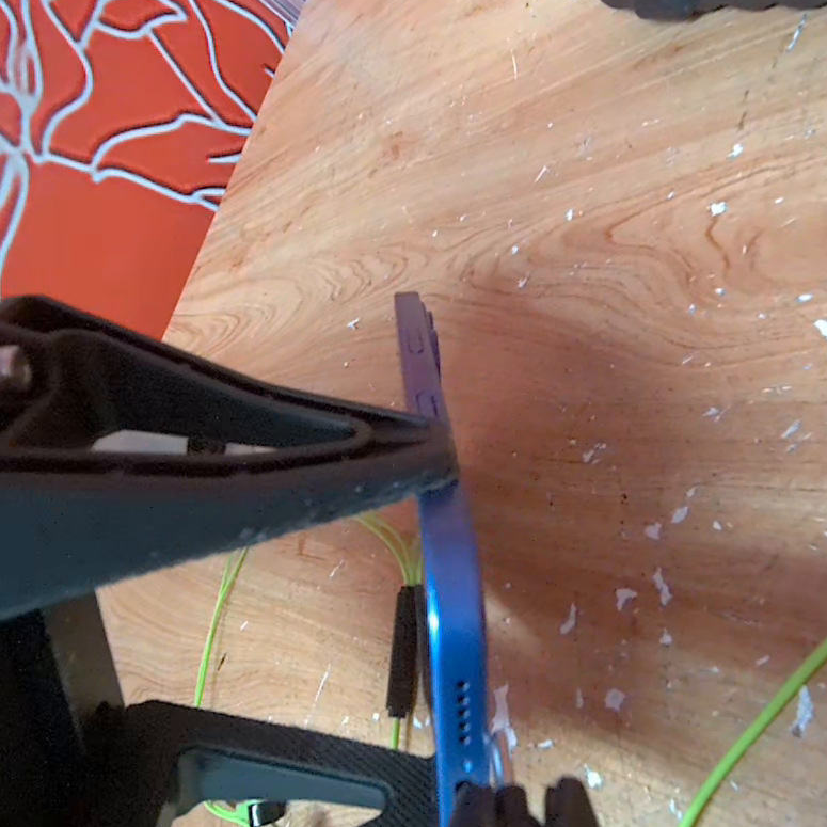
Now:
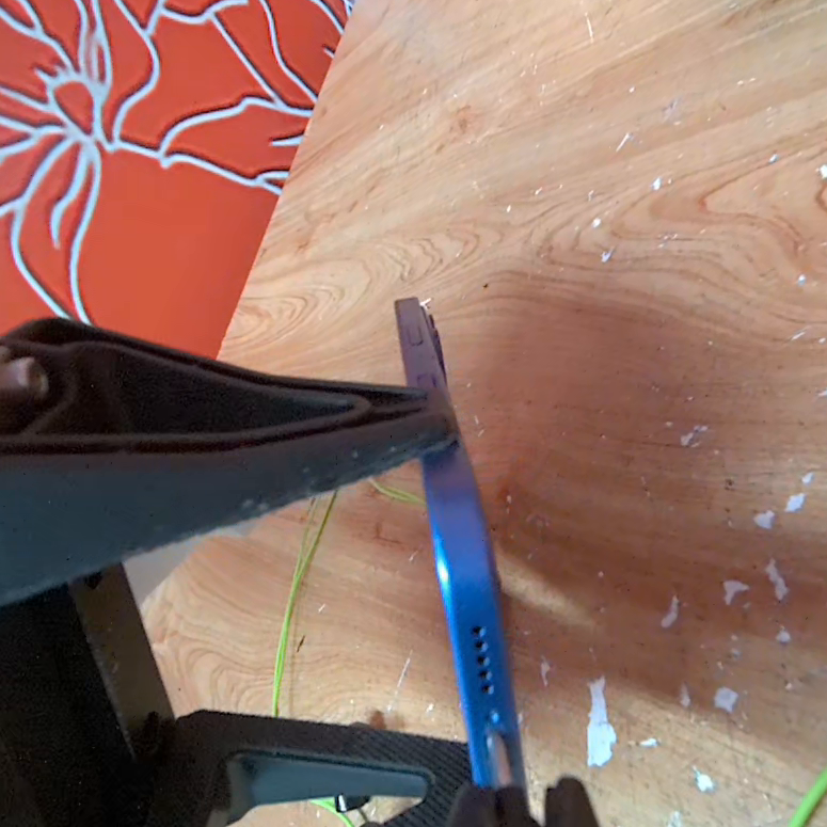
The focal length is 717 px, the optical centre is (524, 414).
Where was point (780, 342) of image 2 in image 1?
[672, 365]
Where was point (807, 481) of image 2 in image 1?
[690, 495]
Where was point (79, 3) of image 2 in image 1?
[9, 14]
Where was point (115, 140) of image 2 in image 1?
[44, 152]
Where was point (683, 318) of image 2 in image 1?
[588, 342]
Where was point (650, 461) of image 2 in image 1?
[555, 477]
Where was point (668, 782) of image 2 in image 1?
hidden
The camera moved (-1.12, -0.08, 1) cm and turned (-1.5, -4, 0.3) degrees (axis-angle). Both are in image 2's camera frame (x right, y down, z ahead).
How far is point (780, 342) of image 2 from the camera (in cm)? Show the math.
Match in image 1: (672, 365)
Lens distortion: small
Corrected for the turn = (672, 365) rotated by (1.5, 4, -0.3) degrees = (725, 344)
Parallax in x = 725 - 780 = -55 px
Pixels from centre = 725 - 524 = 201 px
Depth = (focal length * move right - pixels from centre * move ahead) / parallax = (717 * (-1.12) - 201 * 1) / (-55) = (-803.04 - 201) / (-55) = -1004.04 / (-55) = 18.3 cm
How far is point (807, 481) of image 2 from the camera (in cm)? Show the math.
Match in image 1: (690, 495)
Lens distortion: small
Corrected for the turn = (690, 495) rotated by (1.5, 4, -0.3) degrees = (744, 476)
Parallax in x = 744 - 807 = -63 px
Pixels from centre = 744 - 524 = 220 px
Depth = (focal length * move right - pixels from centre * move ahead) / parallax = (717 * (-1.12) - 220 * 1) / (-63) = (-803.04 - 220) / (-63) = -1023.04 / (-63) = 16.2 cm
